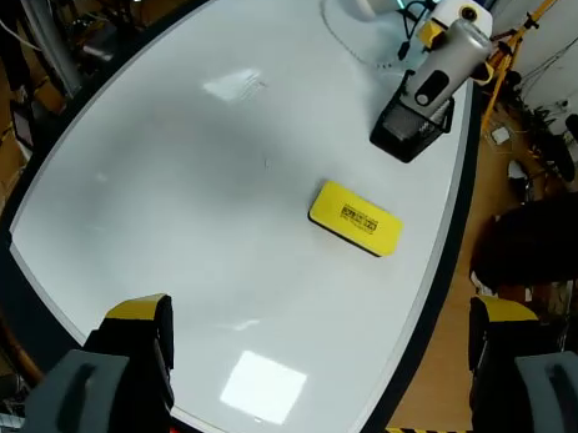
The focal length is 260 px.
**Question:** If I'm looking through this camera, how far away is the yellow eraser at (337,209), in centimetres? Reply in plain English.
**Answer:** From where the picture was taken, the yellow eraser at (337,209) is about 30.2 cm away.

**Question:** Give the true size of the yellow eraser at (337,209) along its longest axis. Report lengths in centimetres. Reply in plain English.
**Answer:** The span of the yellow eraser at (337,209) along its longest direction is 10.7 cm.

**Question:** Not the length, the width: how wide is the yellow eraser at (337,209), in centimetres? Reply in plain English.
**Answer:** For the yellow eraser at (337,209), the width is 5.1 cm.

